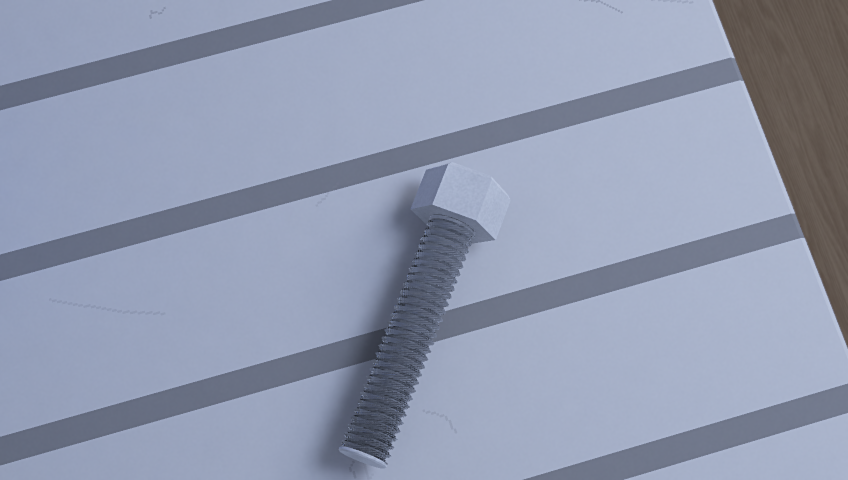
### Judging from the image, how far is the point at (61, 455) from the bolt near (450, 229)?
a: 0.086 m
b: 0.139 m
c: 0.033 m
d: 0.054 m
b

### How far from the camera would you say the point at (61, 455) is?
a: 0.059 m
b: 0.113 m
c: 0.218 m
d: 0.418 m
d

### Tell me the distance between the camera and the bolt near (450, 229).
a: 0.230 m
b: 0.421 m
b

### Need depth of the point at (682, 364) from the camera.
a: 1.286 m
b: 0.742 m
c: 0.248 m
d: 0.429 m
d

